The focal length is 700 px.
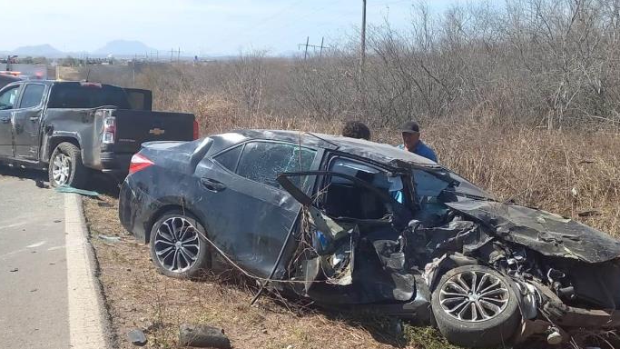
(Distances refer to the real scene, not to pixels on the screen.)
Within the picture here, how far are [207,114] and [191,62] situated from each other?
121 feet

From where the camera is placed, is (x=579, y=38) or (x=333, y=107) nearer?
(x=579, y=38)

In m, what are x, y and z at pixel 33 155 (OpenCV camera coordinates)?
(-4.67, -0.31, 11.79)

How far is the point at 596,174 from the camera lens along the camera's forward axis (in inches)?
367

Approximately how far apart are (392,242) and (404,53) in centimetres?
1584

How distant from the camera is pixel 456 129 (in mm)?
12928

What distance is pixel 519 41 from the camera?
64.1 feet

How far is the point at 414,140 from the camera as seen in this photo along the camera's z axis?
8.37 metres

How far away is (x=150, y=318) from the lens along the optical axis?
5.42 metres

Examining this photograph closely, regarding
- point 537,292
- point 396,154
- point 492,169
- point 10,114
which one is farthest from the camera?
point 10,114

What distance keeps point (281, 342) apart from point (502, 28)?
16958 mm

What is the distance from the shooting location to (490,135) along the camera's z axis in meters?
11.9

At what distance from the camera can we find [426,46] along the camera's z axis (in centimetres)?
2065

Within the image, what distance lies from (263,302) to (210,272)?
66cm

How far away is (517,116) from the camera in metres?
17.0

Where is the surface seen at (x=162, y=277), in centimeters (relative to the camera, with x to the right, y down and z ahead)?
(-140, 97, 659)

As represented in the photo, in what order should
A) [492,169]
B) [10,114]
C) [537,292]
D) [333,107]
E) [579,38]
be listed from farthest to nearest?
1. [333,107]
2. [579,38]
3. [10,114]
4. [492,169]
5. [537,292]

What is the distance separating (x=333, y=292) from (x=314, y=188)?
87cm

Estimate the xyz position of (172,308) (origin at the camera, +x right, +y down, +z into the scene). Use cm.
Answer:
(-113, 110, 573)

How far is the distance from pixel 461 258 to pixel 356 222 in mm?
890

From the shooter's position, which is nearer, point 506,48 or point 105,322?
point 105,322

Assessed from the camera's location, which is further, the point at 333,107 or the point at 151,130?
the point at 333,107

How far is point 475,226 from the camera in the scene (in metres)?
5.52
